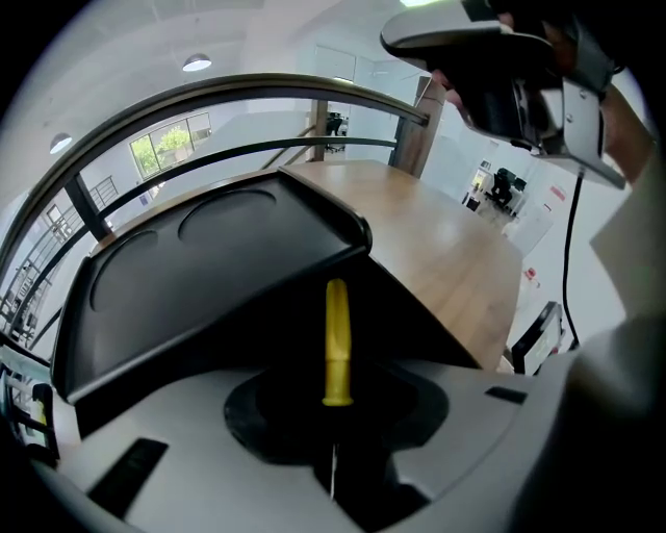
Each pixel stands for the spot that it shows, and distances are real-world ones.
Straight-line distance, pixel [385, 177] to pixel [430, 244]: 30 centimetres.
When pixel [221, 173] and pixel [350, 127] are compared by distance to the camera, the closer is pixel [221, 173].
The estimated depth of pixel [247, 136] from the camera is 146 centimetres.
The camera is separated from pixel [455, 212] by 33 centimetres.
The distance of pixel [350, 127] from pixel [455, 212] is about 390 centimetres.
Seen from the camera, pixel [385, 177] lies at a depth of 42 centimetres.
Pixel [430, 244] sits 23 centimetres from the camera.
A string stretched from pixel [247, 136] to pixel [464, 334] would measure 246 centimetres.
